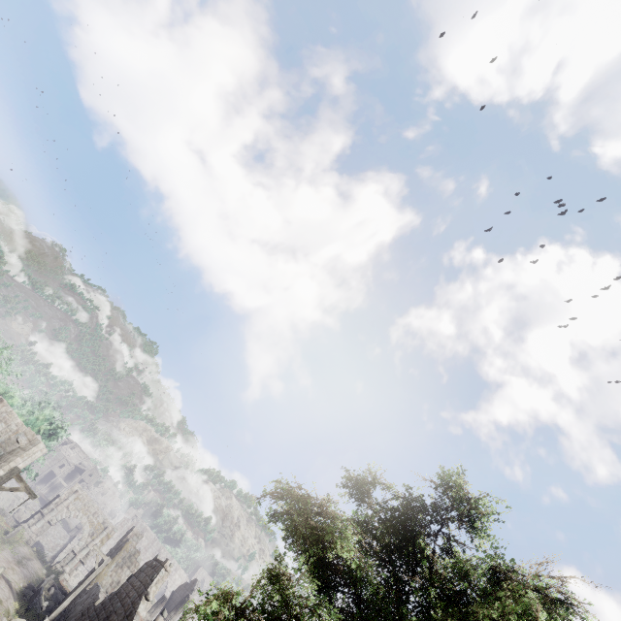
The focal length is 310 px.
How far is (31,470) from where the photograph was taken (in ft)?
93.2

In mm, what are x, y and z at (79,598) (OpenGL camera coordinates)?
(-18773, -23338, -25188)

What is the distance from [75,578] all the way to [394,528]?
6754cm

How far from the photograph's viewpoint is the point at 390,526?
412 inches

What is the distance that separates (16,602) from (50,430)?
15604 mm

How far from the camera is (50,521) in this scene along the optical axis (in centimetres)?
3469

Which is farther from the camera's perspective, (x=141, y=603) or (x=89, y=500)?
(x=89, y=500)

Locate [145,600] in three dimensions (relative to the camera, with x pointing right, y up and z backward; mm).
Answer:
(-9599, -16805, -18016)

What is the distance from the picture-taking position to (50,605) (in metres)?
23.5

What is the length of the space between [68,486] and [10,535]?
48.0m

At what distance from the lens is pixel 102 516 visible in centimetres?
3716

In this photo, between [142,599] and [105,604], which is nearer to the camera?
[142,599]

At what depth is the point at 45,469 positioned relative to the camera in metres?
63.5

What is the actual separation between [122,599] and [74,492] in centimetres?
2398

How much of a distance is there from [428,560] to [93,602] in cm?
2629

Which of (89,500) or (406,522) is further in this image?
(89,500)

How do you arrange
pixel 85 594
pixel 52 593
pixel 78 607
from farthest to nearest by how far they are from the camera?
pixel 52 593
pixel 85 594
pixel 78 607

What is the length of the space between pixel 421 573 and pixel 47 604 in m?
31.0

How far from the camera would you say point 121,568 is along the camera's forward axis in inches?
1167

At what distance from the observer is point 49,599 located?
26.3m

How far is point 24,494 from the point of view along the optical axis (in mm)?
56750

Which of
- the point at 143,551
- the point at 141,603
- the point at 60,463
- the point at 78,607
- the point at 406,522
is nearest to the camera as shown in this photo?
the point at 406,522

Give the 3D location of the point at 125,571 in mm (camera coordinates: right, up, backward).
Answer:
(-17701, -24949, -29734)
